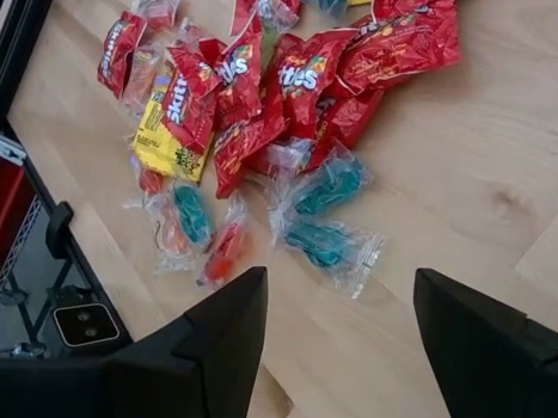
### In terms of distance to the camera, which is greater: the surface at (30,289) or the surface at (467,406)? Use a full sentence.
Between the surface at (467,406) and the surface at (30,289), the one that lies farther from the camera is the surface at (30,289).

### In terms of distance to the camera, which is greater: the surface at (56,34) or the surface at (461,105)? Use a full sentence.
Between the surface at (461,105) and the surface at (56,34), the one that lies farther from the camera is the surface at (56,34).

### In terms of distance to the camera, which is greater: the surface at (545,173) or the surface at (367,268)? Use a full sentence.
Between the surface at (367,268) and the surface at (545,173), the one that lies farther from the camera is the surface at (367,268).

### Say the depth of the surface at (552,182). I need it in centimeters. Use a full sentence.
The range from the camera to the surface at (552,182) is 16.7 centimetres.

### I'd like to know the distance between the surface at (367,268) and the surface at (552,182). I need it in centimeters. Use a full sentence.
The vector from the surface at (367,268) to the surface at (552,182) has a length of 10.0 centimetres.

